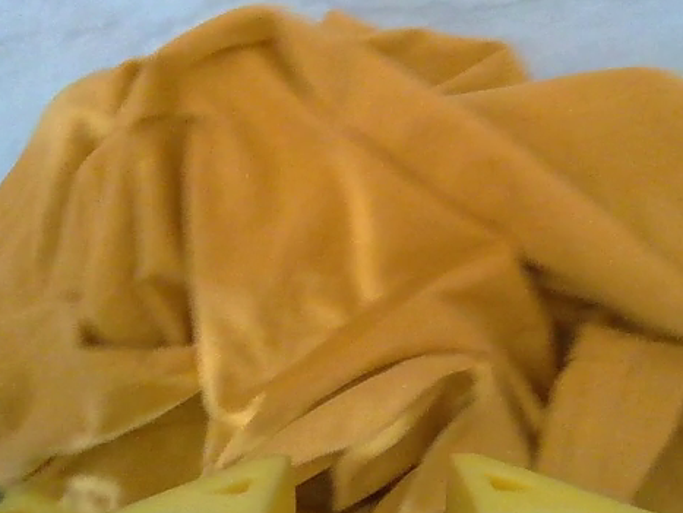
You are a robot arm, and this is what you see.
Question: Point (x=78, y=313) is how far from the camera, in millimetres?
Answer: 218mm

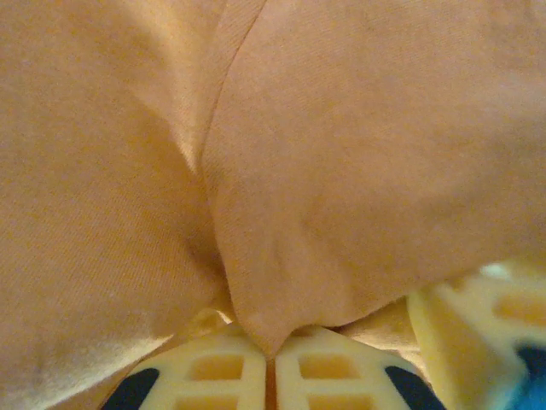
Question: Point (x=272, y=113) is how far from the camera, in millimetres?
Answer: 80mm

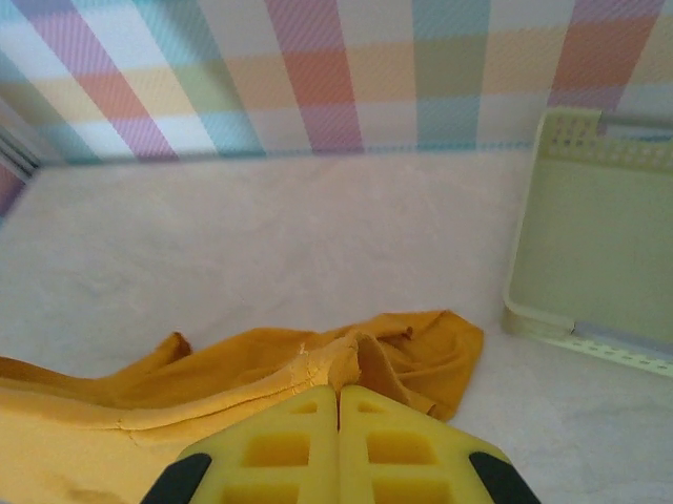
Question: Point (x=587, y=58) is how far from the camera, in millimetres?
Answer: 497mm

